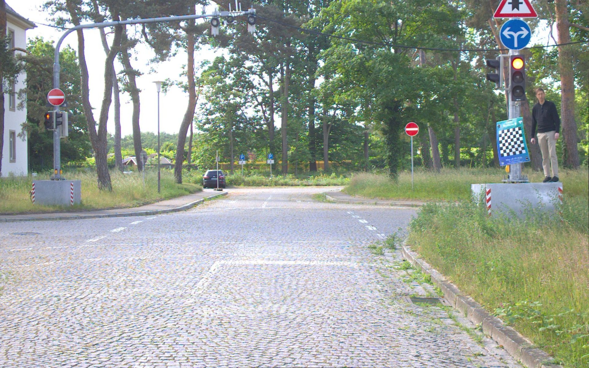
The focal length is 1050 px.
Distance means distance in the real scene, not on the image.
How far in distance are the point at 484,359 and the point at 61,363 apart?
11.6 feet

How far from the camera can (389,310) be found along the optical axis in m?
11.4

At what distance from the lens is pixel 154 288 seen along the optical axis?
43.4 feet

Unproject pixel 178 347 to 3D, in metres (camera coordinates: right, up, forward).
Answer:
(-0.95, -1.39, 8.77)

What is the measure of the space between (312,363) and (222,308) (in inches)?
122

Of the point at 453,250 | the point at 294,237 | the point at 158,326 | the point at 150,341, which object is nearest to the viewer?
the point at 150,341

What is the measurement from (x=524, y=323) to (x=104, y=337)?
3.85 m

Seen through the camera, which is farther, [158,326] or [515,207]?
[515,207]

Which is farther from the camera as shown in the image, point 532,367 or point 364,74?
point 364,74

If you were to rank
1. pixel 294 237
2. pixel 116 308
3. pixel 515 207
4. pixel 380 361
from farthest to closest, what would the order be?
pixel 294 237 → pixel 515 207 → pixel 116 308 → pixel 380 361

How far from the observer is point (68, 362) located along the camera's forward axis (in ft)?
27.0

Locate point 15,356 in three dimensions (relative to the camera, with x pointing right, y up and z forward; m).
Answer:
(-2.29, -1.44, 8.67)

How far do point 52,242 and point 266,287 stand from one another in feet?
32.1

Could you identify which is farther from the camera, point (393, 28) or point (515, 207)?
point (393, 28)

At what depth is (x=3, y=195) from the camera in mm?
42567

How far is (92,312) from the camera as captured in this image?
11.1 metres

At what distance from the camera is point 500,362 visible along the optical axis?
29.0ft

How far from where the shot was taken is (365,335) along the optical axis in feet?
31.4

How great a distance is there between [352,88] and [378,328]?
41178 mm

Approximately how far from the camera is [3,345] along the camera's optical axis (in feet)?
29.6

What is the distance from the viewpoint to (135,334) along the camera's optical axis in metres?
9.47

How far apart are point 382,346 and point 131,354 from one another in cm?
216

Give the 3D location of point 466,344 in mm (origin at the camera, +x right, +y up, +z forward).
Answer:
(1603, -1502, 9692)
